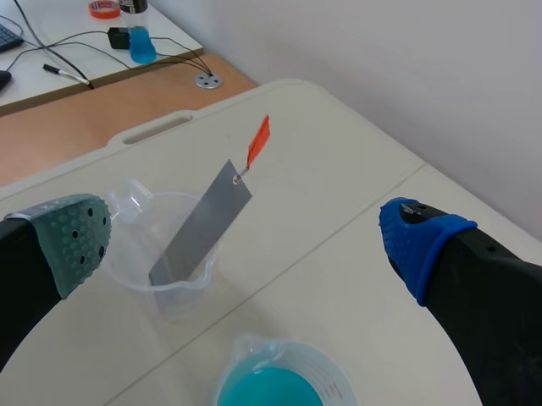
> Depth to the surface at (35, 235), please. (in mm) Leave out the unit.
80
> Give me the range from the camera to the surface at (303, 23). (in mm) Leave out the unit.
695
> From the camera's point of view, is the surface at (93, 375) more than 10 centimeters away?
yes
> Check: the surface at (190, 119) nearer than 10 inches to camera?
no
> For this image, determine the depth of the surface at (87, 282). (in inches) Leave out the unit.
12.4
